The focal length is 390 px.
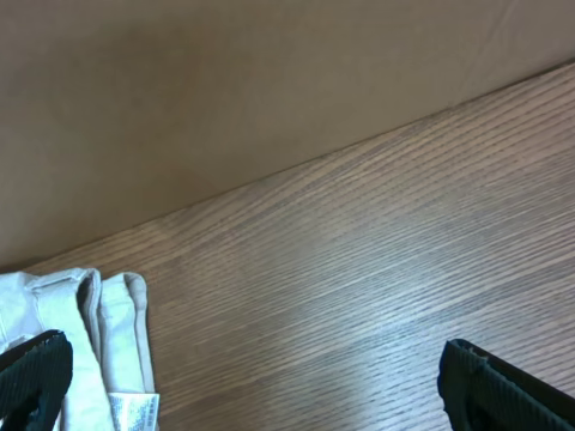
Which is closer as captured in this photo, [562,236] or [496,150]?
[562,236]

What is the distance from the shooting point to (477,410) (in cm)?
8.4

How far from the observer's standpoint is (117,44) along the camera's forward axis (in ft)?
0.589

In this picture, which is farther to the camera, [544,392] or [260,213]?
[260,213]

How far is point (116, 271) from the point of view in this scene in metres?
0.346

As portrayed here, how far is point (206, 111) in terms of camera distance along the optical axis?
0.817ft

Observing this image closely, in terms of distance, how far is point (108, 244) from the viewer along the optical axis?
13.97 inches

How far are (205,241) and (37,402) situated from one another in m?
0.274

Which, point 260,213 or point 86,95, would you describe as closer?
point 86,95

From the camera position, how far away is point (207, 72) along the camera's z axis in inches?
8.60

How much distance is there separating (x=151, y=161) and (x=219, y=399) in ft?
0.625

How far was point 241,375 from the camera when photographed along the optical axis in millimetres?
306

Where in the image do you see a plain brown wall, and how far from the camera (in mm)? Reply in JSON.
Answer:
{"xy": [173, 97], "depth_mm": 225}

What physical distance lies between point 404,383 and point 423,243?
4.42 inches

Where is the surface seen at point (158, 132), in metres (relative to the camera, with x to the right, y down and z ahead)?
(-0.084, -0.054, 0.249)

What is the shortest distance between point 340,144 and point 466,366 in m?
0.290

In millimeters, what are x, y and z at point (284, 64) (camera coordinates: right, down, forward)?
(-2, -92, 237)

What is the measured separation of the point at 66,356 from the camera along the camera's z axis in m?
0.091
